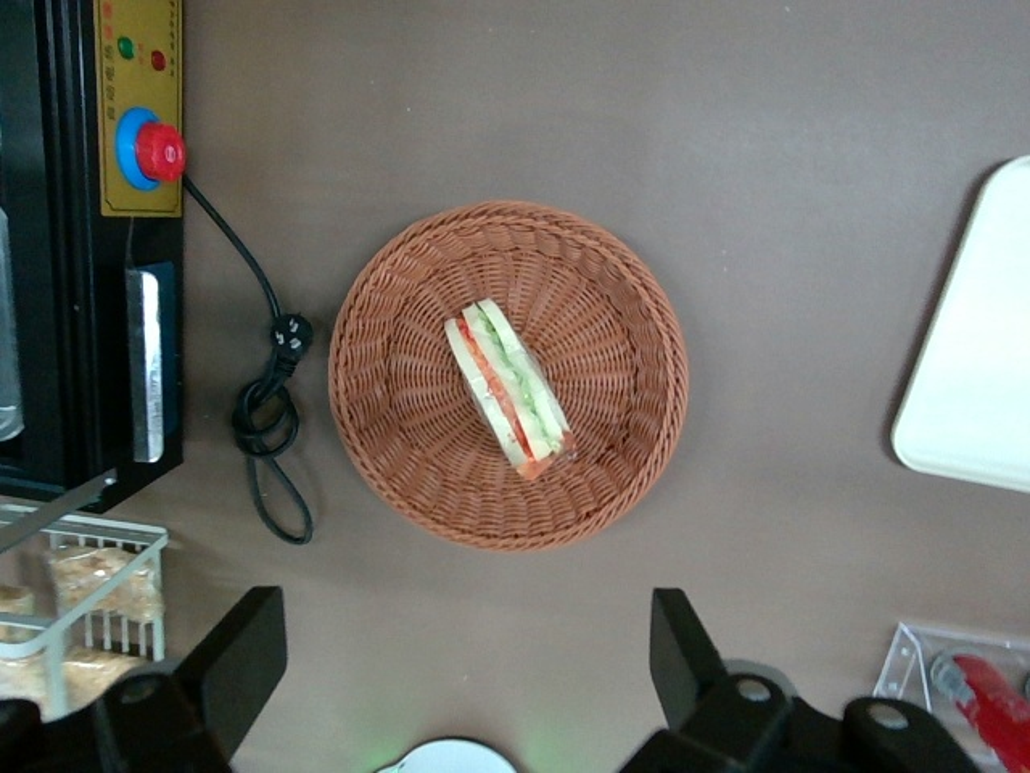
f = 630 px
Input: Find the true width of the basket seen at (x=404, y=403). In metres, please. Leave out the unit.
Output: 0.290
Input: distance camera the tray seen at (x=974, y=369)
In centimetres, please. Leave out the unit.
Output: 52.8
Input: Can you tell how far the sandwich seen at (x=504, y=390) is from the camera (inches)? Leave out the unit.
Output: 18.3
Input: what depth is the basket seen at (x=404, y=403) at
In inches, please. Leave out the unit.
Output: 22.1
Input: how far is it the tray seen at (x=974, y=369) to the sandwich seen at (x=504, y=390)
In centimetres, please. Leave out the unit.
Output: 40.4
